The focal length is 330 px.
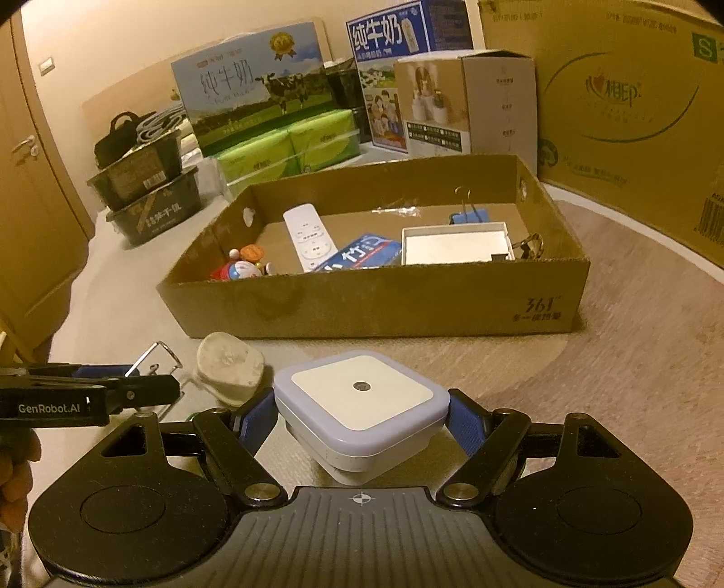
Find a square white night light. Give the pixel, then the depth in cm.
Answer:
(362,398), 12.1 cm

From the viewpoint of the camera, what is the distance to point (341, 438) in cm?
10.1

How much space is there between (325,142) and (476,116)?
0.319 m

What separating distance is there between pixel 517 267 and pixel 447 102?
243 millimetres

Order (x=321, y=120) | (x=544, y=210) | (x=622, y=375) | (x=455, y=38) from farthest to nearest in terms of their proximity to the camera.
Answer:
(x=321, y=120)
(x=455, y=38)
(x=544, y=210)
(x=622, y=375)

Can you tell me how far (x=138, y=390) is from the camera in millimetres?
157

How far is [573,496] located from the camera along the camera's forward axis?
1.93 inches

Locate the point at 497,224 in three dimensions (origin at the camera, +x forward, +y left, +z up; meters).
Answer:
(0.256, -0.112, 0.073)

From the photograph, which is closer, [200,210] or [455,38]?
[455,38]

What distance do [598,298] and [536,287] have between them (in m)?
0.095

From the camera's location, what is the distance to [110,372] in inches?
8.00

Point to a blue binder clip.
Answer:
[471,216]

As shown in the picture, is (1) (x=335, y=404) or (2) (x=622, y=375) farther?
(2) (x=622, y=375)

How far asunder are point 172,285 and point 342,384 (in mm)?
195

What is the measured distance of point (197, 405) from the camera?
0.771 feet

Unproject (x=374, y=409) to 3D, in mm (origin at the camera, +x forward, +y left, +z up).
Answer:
(115, -5, -34)

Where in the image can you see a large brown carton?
(625, 113)

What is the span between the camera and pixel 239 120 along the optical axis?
19.77 inches

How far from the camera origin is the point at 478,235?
0.864 ft

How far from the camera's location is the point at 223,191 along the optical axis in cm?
55.9
